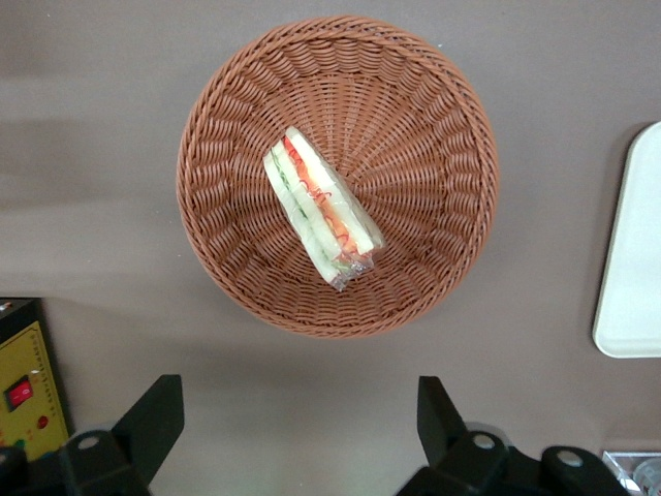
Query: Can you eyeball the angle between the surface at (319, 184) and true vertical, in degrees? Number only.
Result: 49
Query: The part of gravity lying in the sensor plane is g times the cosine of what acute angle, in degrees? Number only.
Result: 72
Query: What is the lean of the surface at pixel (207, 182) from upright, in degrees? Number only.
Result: 27
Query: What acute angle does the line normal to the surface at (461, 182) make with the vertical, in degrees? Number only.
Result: 65
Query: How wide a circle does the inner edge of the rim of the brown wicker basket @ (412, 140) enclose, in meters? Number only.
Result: 0.27
